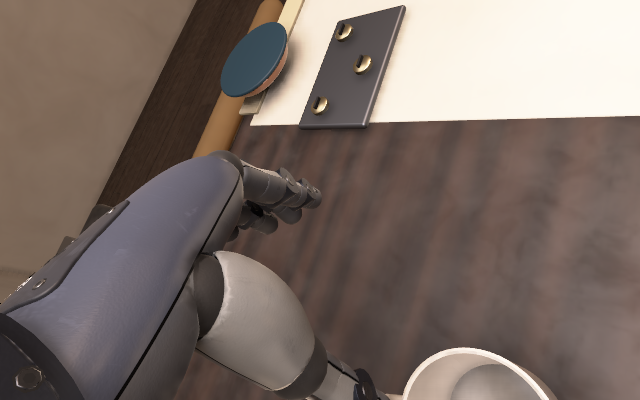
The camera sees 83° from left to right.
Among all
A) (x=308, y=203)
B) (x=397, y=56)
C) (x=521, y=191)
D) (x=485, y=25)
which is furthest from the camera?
(x=397, y=56)

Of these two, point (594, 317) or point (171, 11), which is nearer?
point (594, 317)

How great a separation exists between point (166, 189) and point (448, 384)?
9.88 inches

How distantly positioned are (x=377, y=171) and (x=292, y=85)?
0.756 feet

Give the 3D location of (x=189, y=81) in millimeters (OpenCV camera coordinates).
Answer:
(-931, -846, 2598)

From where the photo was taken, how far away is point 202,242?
0.325ft

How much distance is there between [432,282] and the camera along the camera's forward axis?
1.054 feet

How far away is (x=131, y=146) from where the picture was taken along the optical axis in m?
2.744

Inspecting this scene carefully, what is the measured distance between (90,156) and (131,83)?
2.103ft

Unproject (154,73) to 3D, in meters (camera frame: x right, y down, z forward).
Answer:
(-1.334, -1.019, 2.933)

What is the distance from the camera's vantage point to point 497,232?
1.005 ft

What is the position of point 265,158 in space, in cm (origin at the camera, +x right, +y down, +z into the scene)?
(-7.8, -5.9, 52.1)

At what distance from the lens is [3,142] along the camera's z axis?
2273mm

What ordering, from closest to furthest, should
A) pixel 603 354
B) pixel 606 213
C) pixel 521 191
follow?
pixel 603 354 → pixel 606 213 → pixel 521 191

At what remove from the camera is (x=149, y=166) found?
244.8 cm

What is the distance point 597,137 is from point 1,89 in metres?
2.990

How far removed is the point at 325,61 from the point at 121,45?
111.74 inches

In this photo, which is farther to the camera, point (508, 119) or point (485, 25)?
point (485, 25)

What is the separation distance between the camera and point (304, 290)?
0.396 metres

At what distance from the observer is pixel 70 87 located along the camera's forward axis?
8.232 feet

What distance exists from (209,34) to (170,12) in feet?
1.857

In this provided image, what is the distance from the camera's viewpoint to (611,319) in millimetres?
245
